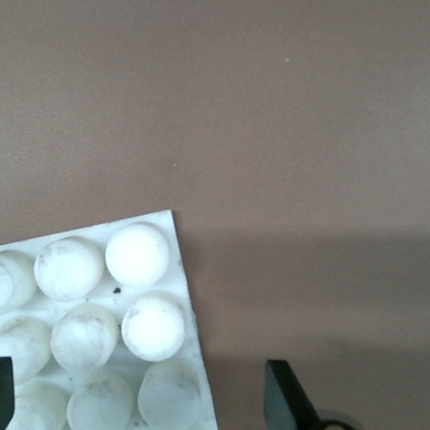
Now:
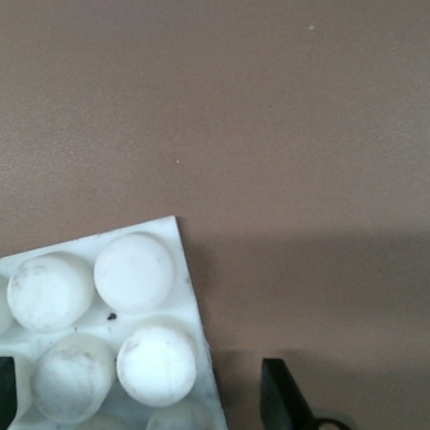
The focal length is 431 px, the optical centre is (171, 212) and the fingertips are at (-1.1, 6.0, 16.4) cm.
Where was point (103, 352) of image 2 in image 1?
[110, 319]
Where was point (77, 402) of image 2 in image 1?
[89, 356]
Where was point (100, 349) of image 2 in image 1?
[107, 316]
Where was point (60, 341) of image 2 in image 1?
[75, 309]
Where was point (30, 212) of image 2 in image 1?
[50, 202]
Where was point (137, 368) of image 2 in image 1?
[138, 330]
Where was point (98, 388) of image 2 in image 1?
[106, 345]
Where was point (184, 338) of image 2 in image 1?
[176, 308]
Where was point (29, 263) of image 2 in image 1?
[53, 244]
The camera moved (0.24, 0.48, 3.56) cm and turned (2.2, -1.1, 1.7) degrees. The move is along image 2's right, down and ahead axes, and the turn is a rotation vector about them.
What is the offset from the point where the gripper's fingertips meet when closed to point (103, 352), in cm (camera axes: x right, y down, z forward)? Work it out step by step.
Match in image 1: (110, 319)
Lens distortion: small
Without the rotation = (110, 319) rotated by (-2.2, 1.1, -1.7) degrees = (121, 338)
Disparity in x = 121 - 103 = 18 px
Pixels from centre = 121 - 171 = -50 px
Depth = (focal length × move right - pixels from centre × move ahead) / disparity = (431 × 0.24 - (-50) × 3.56) / 18 = (103.44 - (-178)) / 18 = 281.44 / 18 = 15.6 cm
Right of the camera = (x - centre x) × depth / focal length = (103 - 171) × 15.6 / 431 = -2.5 cm
Down from the camera = (y - centre y) × depth / focal length = (352 - 212) × 15.6 / 431 = 5.1 cm
Offset = (right, down, depth) - fingertips = (-2.5, 5.1, 15.6) - (-1.1, 6.0, 16.4) = (-1.4, -0.9, -0.8) cm
Between the fingers? yes
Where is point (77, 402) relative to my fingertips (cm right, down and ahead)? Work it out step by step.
Match in image 1: (89, 356)
Lens distortion: small
Without the rotation = (89, 356) rotated by (-2.2, 1.1, -1.7) degrees = (101, 376)
Disparity in y = 376 - 402 = -26 px
Pixels from centre = 376 - 212 = 164 px
Depth = (focal length × move down - pixels from centre × move ahead) / disparity = (431 × 0.48 - 164 × 3.56) / (-26) = (206.88 - 583.84) / (-26) = -376.96 / (-26) = 14.5 cm
Right of the camera = (x - centre x) × depth / focal length = (77 - 171) × 14.5 / 431 = -3.2 cm
Down from the camera = (y - centre y) × depth / focal length = (402 - 212) × 14.5 / 431 = 6.4 cm
Offset = (right, down, depth) - fingertips = (-3.2, 6.4, 14.5) - (-1.1, 6.0, 16.4) = (-2.1, 0.4, -1.9) cm
Between the fingers? maybe
